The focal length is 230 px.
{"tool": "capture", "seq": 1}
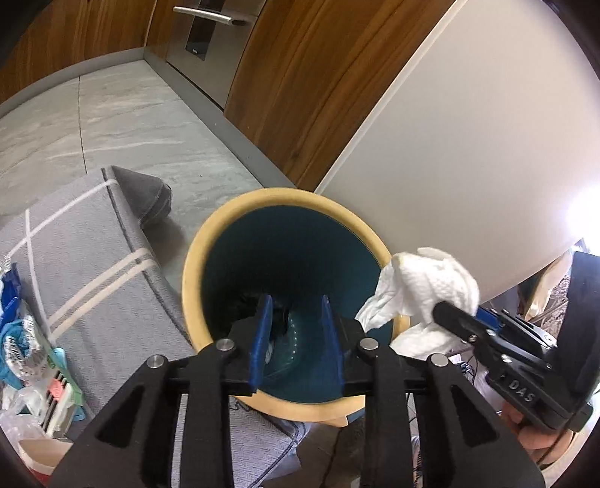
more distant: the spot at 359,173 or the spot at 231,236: spot at 359,173
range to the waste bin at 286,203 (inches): 11
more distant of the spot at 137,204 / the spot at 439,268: spot at 137,204
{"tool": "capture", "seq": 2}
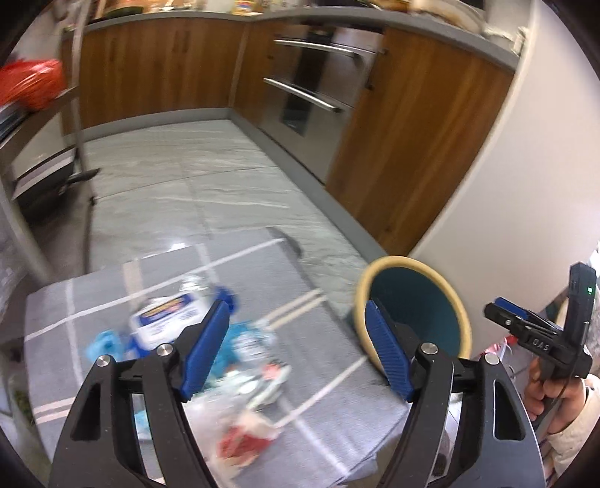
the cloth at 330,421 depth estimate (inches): 9
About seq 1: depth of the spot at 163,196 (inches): 14
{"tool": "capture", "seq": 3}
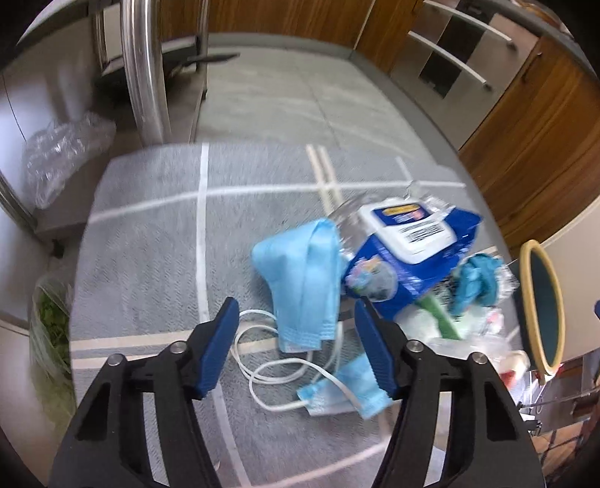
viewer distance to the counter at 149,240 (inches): 6
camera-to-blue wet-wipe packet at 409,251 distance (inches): 6
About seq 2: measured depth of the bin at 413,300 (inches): 18
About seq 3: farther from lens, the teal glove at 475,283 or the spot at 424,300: spot at 424,300
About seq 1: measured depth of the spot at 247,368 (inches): 3
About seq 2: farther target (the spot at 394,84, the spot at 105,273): spot at 394,84
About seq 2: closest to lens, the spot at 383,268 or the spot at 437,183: spot at 383,268
